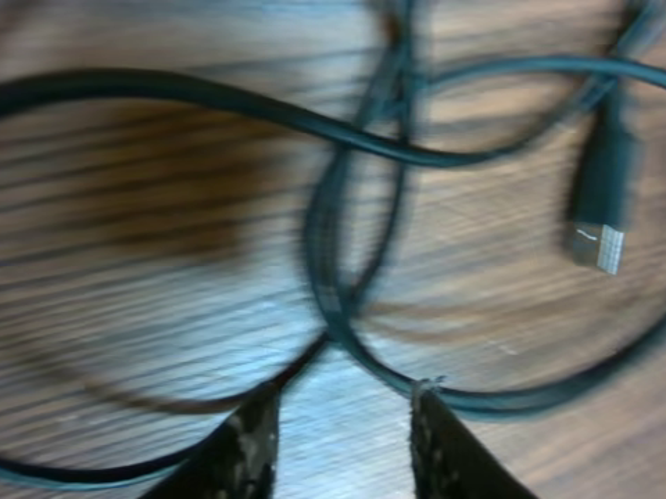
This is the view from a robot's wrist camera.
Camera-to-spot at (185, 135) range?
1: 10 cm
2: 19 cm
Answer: 1
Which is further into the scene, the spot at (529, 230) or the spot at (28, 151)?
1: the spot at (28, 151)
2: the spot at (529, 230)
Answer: 2
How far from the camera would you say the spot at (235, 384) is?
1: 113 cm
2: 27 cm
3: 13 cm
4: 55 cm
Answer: 3
